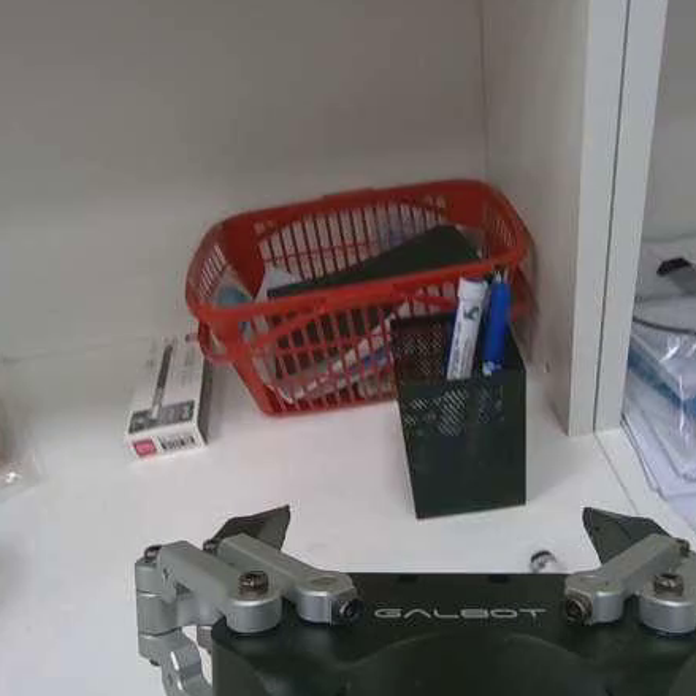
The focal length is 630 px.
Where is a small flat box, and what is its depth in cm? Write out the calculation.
Pixel: (170, 398)
Edge pixels: (134, 394), (210, 400)
Size in pixels = sqrt((210 - 134)^2 + (400 - 394)^2) = 76 px
True size ≈ 6.3 cm
Depth = focal length * true size / size in pixels = 630 * 6.3 / 76 = 52.2 cm
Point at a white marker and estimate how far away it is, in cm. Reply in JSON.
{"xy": [465, 327], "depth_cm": 37.0}
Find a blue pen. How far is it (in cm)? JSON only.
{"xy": [498, 324], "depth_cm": 36.7}
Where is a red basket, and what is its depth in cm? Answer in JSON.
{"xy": [359, 287], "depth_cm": 40.9}
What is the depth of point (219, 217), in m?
0.553
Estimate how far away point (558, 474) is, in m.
0.415
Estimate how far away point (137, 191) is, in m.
0.531
